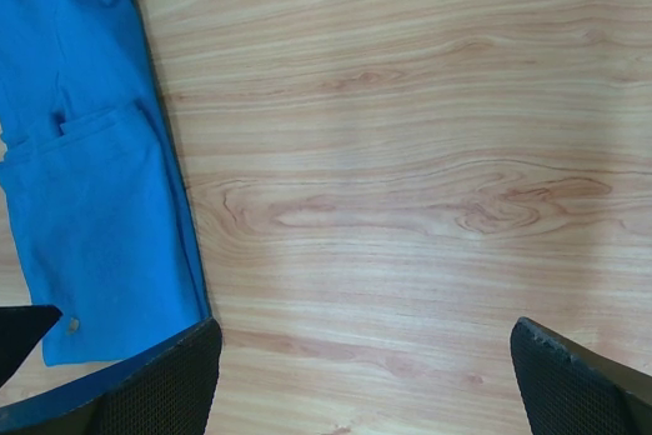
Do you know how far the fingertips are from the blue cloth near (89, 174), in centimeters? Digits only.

31.5

